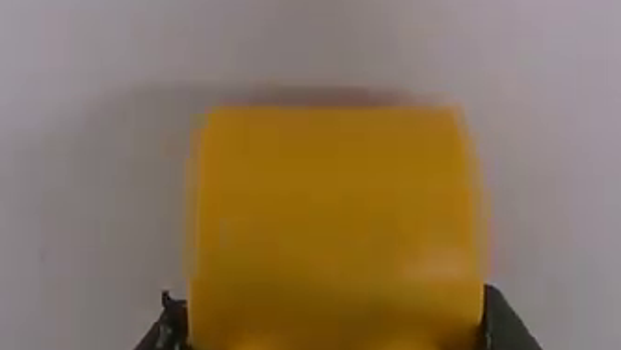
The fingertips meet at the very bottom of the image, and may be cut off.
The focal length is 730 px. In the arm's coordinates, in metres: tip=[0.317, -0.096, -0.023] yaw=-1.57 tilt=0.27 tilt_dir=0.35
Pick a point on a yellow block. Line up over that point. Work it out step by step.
Yellow block: pixel (335, 209)
Spot straight below the gripper: (298, 339)
Error right in the picture ≈ 0.006 m
Error up in the picture ≈ 0.023 m
Picture right, in the arm's axes = (cos(yaw), sin(yaw)) = (cos(-1.57), sin(-1.57)) = (0.001, -1.000)
Picture up, in the arm's axes = (-sin(yaw), cos(yaw)) = (1.000, 0.001)
Move = error right · picture right + error up · picture up = 0.006 · (0.001, -1.000) + 0.023 · (1.000, 0.001) = (0.023, -0.006) m
New position = tip + move = (0.317, -0.096) + (0.023, -0.006) = (0.340, -0.102) m
Length of the move = √(0.023² + (-0.006)²) = 0.024 m
Lined up to begin with (within 0.02 m)? 0.024 ≥ 0.02, so no
